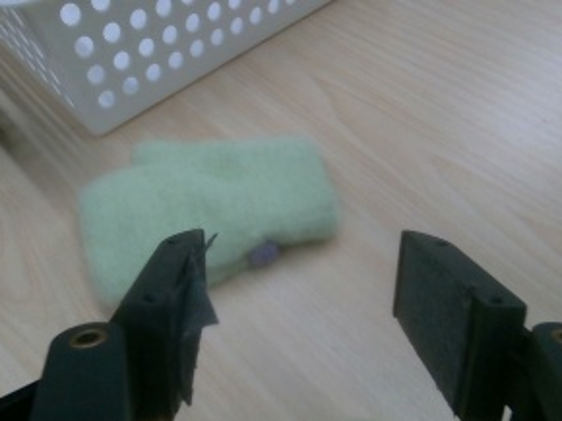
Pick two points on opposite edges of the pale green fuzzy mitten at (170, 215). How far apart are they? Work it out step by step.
Real span ≈ 11.3 cm
Edges: (82, 233), (331, 185)
Span in pixels = √((331 - 82)² + (233 - 185)²) = 254 px
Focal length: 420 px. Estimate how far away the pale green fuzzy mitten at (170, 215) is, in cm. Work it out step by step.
Depth = focal length · real span / span in pixels = 420 · 11.3 / 254 = 18.7 cm
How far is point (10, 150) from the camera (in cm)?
23.4
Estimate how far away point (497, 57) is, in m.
0.26
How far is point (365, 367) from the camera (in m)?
0.16
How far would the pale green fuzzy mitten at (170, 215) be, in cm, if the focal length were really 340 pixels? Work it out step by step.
Depth = focal length · real span / span in pixels = 340 · 11.3 / 254 = 15.1 cm
